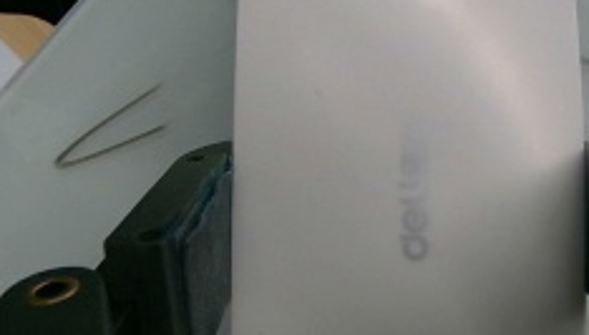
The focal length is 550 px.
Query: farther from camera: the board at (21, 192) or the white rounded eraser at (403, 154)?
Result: board
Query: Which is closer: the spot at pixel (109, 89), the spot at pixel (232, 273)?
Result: spot at pixel (232, 273)
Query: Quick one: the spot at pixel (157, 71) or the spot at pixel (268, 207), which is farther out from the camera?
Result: spot at pixel (157, 71)
